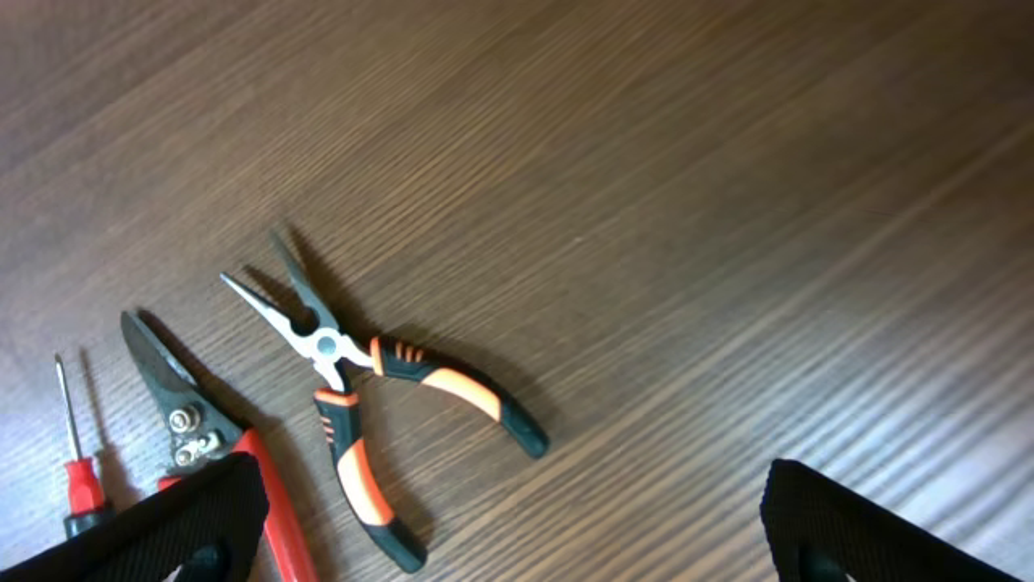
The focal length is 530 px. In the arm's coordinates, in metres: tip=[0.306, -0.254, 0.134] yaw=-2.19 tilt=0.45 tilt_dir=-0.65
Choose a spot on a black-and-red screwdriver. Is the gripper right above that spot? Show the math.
Black-and-red screwdriver: pixel (91, 508)
Spot straight below the gripper: (508, 370)
Gap right in the image ≈ -0.189 m
Gap up in the image ≈ -0.062 m
Image right, in the arm's axes = (cos(yaw), sin(yaw)) = (cos(-2.19), sin(-2.19)) = (-0.580, -0.814)
Image up, in the arm's axes = (-sin(yaw), cos(yaw)) = (0.814, -0.580)
Move = gap right × image right + gap up × image up = -0.189 × (-0.580, -0.814) + (-0.062) × (0.814, -0.580) = (0.059, 0.190) m
Goal = tip + move = (0.306, -0.254) + (0.059, 0.190) = (0.365, -0.064) m
Distance to move = √(0.059² + 0.190²) = 0.199 m
Lined up (within 0.02 m)? 0.199 ≥ 0.02, so no
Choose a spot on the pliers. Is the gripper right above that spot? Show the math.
Pliers: pixel (396, 361)
Spot straight below the gripper: (508, 370)
Gap right in the image ≈ -0.048 m
Gap up in the image ≈ 0.006 m
Image right, in the arm's axes = (cos(yaw), sin(yaw)) = (cos(-2.19), sin(-2.19)) = (-0.580, -0.814)
Image up, in the arm's axes = (-sin(yaw), cos(yaw)) = (0.814, -0.580)
Move = gap right × image right + gap up × image up = -0.048 × (-0.580, -0.814) + 0.006 × (0.814, -0.580) = (0.033, 0.036) m
Goal = tip + move = (0.306, -0.254) + (0.033, 0.036) = (0.339, -0.218) m
Distance to move = √(0.033² + 0.036²) = 0.049 m
Lined up (within 0.02 m)? 0.049 ≥ 0.02, so no
